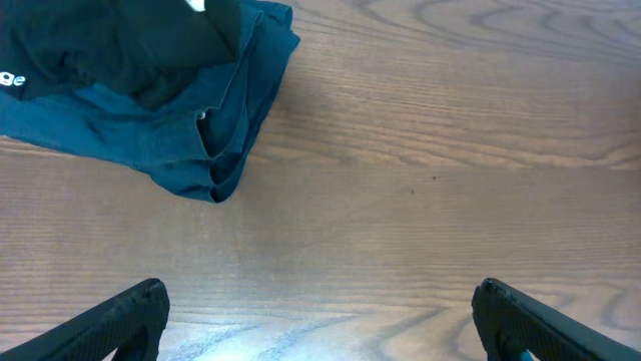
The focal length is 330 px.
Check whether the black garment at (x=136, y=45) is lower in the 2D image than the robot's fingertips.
no
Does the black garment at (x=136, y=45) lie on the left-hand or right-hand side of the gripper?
left
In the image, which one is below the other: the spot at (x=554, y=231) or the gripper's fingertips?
the gripper's fingertips
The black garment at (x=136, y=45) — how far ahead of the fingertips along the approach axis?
0.237 meters
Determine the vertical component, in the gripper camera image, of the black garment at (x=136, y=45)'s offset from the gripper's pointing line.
0.054 meters up
